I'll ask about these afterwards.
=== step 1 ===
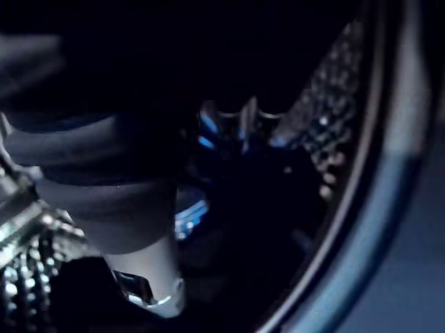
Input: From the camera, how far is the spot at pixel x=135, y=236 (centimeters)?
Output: Around 7 centimeters
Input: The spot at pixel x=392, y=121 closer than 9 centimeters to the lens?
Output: Yes
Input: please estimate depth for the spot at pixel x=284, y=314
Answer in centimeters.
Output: Around 6 centimeters
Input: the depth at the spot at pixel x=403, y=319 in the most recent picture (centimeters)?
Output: Around 7 centimeters
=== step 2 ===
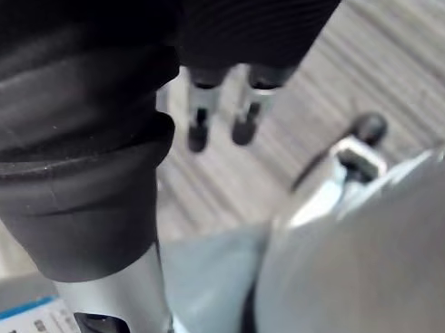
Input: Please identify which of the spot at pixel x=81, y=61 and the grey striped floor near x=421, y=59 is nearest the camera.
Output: The spot at pixel x=81, y=61
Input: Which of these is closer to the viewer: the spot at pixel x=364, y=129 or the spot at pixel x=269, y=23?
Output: The spot at pixel x=269, y=23
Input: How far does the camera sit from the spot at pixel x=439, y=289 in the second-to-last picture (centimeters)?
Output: Around 6 centimeters
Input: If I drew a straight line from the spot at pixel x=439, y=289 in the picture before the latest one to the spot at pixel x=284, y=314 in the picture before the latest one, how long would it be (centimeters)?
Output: Around 5 centimeters
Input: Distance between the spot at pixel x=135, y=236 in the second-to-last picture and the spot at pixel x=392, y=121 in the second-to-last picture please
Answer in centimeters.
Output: Around 8 centimeters
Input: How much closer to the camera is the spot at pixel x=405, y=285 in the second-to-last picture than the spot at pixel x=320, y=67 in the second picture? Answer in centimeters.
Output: 52 centimeters
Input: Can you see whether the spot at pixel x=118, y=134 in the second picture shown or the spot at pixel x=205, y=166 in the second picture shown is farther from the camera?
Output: The spot at pixel x=205, y=166 in the second picture shown
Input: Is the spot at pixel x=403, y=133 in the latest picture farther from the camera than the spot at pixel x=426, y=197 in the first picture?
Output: Yes
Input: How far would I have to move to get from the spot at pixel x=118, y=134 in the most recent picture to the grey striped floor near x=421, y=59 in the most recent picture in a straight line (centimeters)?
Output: Around 65 centimeters
